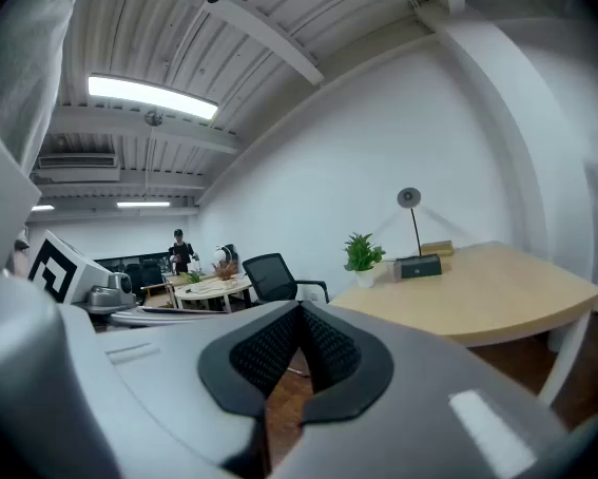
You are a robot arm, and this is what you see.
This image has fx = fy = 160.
Which of these is closer to the viewer: pixel column 290, row 129 or pixel column 176, row 317?
Pixel column 176, row 317, I think.
I need to know: is pixel column 332, row 168 nearer the camera than pixel column 224, row 115 is?
Yes
What's the depth of pixel column 286, row 100 in this frame?
I'd estimate 1.56 m.
So how far is pixel column 224, row 115 from pixel column 284, row 145?
Roughly 1.10 m.
Is the gap between the camera and pixel column 271, row 198 smaller than 5 m?
Yes
How long would a straight line from pixel column 271, row 198 to pixel column 176, row 317 be?
My estimate is 1.97 m.
